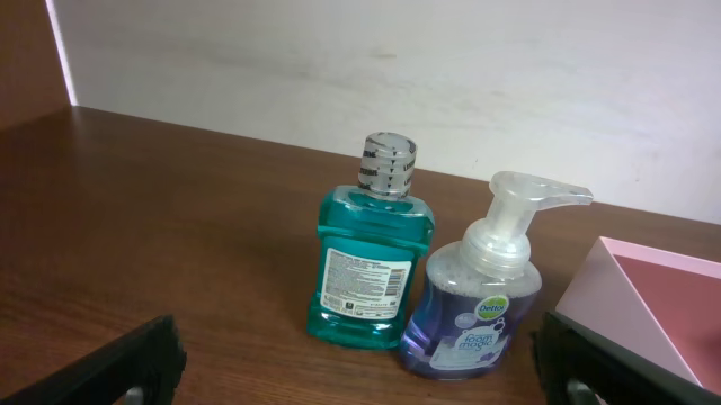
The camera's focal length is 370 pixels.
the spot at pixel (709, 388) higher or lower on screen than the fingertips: Lower
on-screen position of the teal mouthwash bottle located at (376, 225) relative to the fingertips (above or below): Above
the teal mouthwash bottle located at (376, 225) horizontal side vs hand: Right
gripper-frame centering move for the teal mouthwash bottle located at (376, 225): 10 millimetres right, then 44 millimetres down
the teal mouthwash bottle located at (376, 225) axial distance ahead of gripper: 133 millimetres
